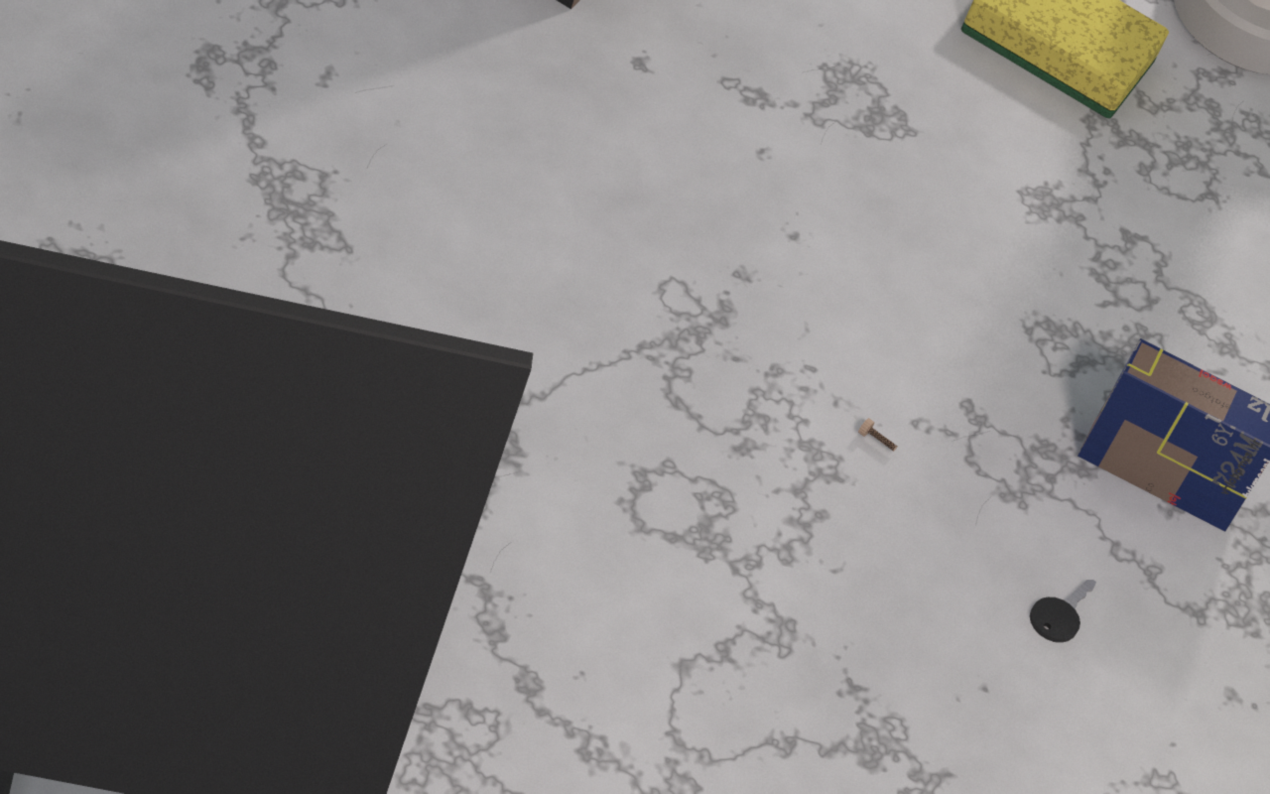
(1) Please determine how far apart the sponge seen at <1072, 45> and the bolt seen at <875, 434> are. Use a full sentence.
Solution: The vector from the sponge seen at <1072, 45> to the bolt seen at <875, 434> has a length of 0.33 m.
(2) Give the depth of the box seen at <1182, 435> relative to the camera. Use a full sentence.
Solution: The box seen at <1182, 435> sits 1.78 m from the camera.
(3) Quick check: how far is the spot at <25, 732> from the key seen at <1059, 614>? Use a full sentence.
Solution: The Euclidean distance from the spot at <25, 732> to the key seen at <1059, 614> measures 0.57 m.
(4) If I'm looking through this camera, how far away is the key seen at <1059, 614>? Use a full sentence.
Solution: From the viewpoint of this photo, the key seen at <1059, 614> is 1.75 m away.
(5) Looking at this photo, what's the depth of the spot at <25, 732>? Use a full sentence.
Solution: The estimated depth of the spot at <25, 732> from the camera is 1.43 m.
(6) Checking: how far is the spot at <205, 704> from my camera right now? Use a full sentence.
Solution: The spot at <205, 704> is at a depth of 1.40 m.
(7) what depth is the bolt seen at <875, 434> at
Use a full sentence.
Solution: From the viewpoint of this photo, the bolt seen at <875, 434> is 1.79 m away.
(8) What's the straight distance from the spot at <547, 192> over to the box seen at <1182, 435>? Use a full sentence.
Solution: The real-world distance between the spot at <547, 192> and the box seen at <1182, 435> is approximately 0.37 m.
